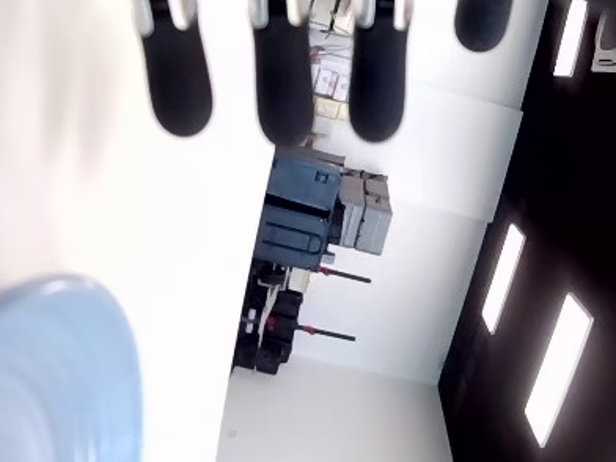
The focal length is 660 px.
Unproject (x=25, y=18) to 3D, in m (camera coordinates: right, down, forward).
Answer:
(-0.049, -0.036, 0.098)

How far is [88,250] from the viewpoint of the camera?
6.29 inches

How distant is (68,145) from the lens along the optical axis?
0.13m

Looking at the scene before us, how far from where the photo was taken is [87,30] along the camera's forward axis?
0.12 meters

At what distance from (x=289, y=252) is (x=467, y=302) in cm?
165.7

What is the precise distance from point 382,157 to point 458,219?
72.7 centimetres

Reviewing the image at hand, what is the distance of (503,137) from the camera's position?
464.8cm

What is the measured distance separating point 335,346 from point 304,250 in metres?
1.37

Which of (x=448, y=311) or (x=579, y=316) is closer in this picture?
(x=579, y=316)

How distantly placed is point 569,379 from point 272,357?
2373mm

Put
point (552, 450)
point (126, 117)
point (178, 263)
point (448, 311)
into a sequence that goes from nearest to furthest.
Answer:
point (126, 117)
point (178, 263)
point (552, 450)
point (448, 311)

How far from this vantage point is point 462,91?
4563mm

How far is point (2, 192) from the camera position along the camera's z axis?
0.350 ft

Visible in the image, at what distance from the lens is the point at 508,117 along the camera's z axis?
4.59 m

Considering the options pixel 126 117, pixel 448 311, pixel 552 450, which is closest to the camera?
pixel 126 117

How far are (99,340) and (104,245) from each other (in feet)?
0.20

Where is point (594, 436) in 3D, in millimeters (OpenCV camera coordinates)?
(1495, 1101, 3116)

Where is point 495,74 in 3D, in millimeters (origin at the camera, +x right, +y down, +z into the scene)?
(1328, -1124, 4497)

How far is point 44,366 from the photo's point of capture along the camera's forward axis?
112mm

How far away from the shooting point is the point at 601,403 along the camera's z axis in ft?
10.29

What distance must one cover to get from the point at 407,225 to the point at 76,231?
4774mm

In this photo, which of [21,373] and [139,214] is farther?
[139,214]

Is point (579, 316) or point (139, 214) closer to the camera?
point (139, 214)
